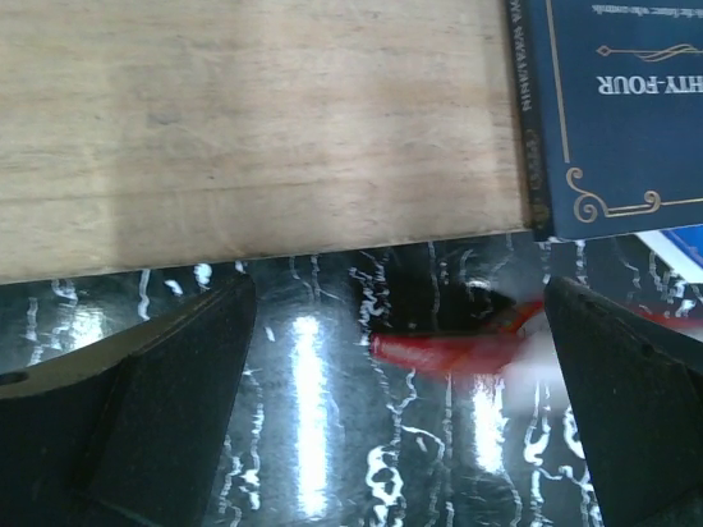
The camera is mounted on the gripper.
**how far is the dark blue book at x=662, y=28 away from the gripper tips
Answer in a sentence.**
Distance is 120 millimetres.

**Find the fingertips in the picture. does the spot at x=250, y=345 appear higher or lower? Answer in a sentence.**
The spot at x=250, y=345 is lower in the picture.

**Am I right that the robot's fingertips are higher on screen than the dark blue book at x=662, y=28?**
No.

